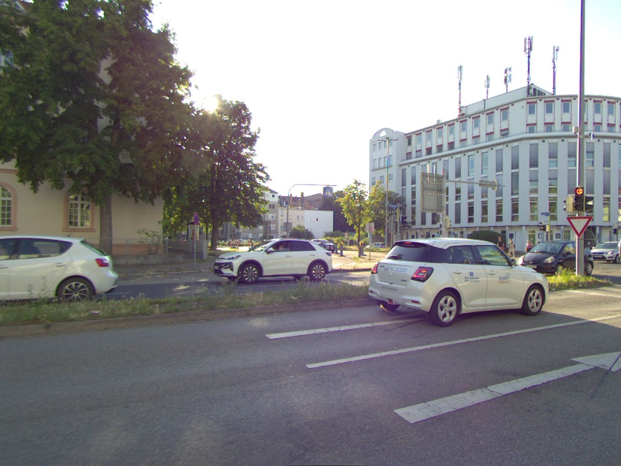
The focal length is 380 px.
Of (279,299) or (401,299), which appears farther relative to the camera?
(279,299)

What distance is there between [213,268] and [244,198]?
20.9m

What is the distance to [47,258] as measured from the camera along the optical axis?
25.4 ft

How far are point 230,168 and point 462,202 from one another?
3919 centimetres

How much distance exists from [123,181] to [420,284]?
19.0 m

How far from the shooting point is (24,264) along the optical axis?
7.56 meters

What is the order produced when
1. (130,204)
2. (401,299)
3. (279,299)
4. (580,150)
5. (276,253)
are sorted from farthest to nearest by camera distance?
1. (580,150)
2. (130,204)
3. (276,253)
4. (279,299)
5. (401,299)

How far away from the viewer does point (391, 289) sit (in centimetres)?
680

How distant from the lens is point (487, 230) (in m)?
54.1

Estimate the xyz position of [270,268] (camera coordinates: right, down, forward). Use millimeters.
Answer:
(-1349, 1181, 13263)

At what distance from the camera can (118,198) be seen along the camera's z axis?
2354 centimetres

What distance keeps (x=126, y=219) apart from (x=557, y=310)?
22.9 meters

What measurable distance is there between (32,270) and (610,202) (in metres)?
64.1

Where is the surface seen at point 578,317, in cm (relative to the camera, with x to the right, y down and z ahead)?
(510, 155, 701)

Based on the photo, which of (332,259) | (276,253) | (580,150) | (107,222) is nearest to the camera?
(276,253)

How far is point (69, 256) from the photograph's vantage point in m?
7.94

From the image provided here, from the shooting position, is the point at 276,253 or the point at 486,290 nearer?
the point at 486,290

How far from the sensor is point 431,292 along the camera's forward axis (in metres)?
6.28

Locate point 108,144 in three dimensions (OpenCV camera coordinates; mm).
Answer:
(-10167, -4284, 19908)

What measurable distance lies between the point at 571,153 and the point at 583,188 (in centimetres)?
499

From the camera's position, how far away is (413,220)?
69072 millimetres

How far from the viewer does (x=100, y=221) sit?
20.6 m

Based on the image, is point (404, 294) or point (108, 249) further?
point (108, 249)
